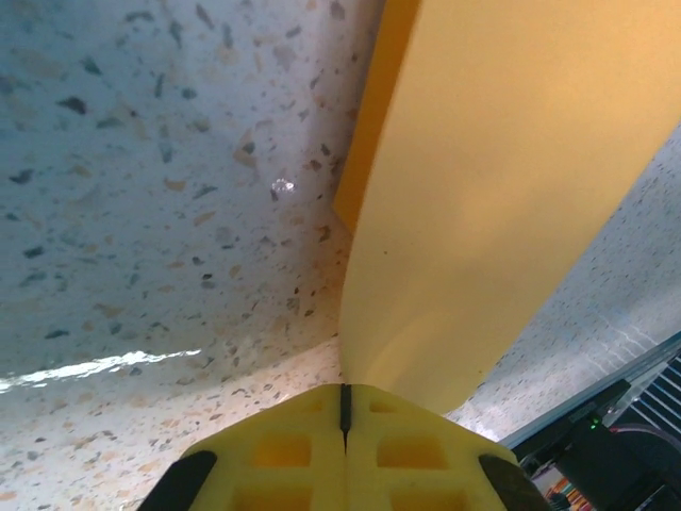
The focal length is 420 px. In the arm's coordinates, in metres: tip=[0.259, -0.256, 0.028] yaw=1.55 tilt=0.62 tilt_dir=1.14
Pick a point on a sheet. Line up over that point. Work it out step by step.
Sheet: at (500, 192)
Going straight down, the gripper lands at: (308, 353)
Error right in the image ≈ 0.049 m
Error up in the image ≈ 0.035 m
Image right, in the arm's axes = (cos(yaw), sin(yaw)) = (cos(1.55), sin(1.55)) = (0.021, 1.000)
Image up, in the arm's axes = (-sin(yaw), cos(yaw)) = (-1.000, 0.021)
Move = error right * image right + error up * image up = 0.049 * (0.021, 1.000) + 0.035 * (-1.000, 0.021) = (-0.034, 0.050) m
Target = tip + move = (0.259, -0.256) + (-0.034, 0.050) = (0.225, -0.206) m
Distance to move = sqrt((-0.034)^2 + 0.050^2) = 0.060 m
Lined up before moving (within 0.02 m)? 0.060 >= 0.02, so no
